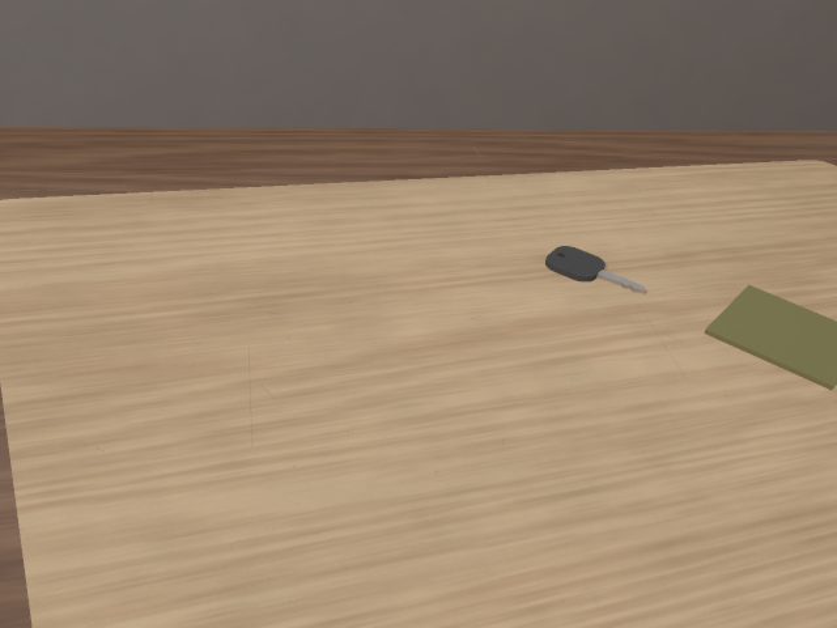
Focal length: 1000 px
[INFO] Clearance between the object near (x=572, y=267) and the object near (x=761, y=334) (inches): 1.5 in
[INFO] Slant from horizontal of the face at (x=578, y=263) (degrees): 0°
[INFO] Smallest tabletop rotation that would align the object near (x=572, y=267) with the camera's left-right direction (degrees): 32°
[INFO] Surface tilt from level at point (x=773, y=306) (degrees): 0°
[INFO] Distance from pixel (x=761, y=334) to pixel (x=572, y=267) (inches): 3.9 in
